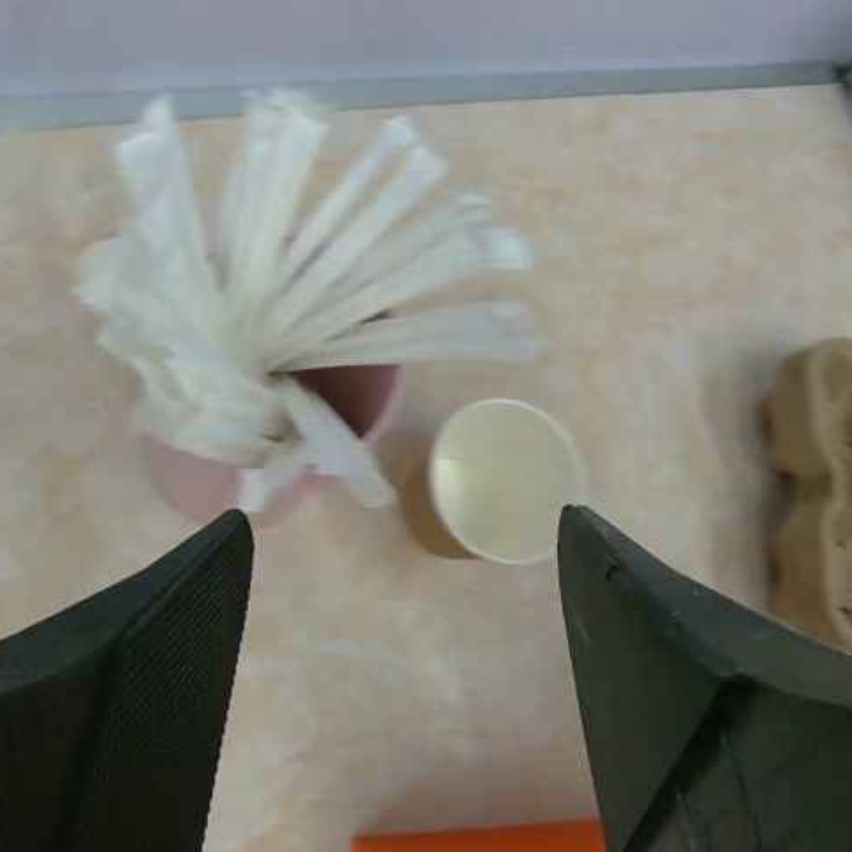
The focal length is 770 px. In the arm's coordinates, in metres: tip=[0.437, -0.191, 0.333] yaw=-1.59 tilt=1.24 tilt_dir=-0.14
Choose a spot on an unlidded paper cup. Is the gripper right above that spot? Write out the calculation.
Unlidded paper cup: at (494, 487)
Spot straight below the gripper: (229, 642)
Gap right in the picture ~ 0.130 m
Gap up in the picture ~ 0.081 m
Picture right, in the arm's axes = (cos(yaw), sin(yaw)) = (cos(-1.59), sin(-1.59)) = (-0.019, -1.000)
Picture up, in the arm's axes = (-sin(yaw), cos(yaw)) = (1.000, -0.019)
Move = gap right * picture right + gap up * picture up = 0.130 * (-0.019, -1.000) + 0.081 * (1.000, -0.019) = (0.079, -0.132) m
Target = tip + move = (0.437, -0.191) + (0.079, -0.132) = (0.516, -0.323) m
Length of the move = sqrt(0.079**2 + (-0.132)**2) = 0.154 m
Lined up (within 0.02 m)? 0.154 >= 0.02, so no
